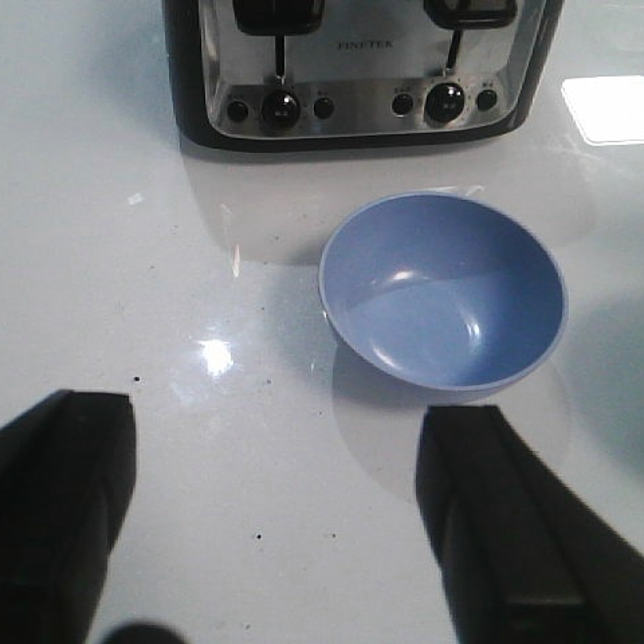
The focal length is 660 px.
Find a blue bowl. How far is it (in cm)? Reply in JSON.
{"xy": [439, 289], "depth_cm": 41.9}
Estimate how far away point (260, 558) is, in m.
0.330
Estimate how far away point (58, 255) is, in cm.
44.3
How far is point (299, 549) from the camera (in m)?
0.333
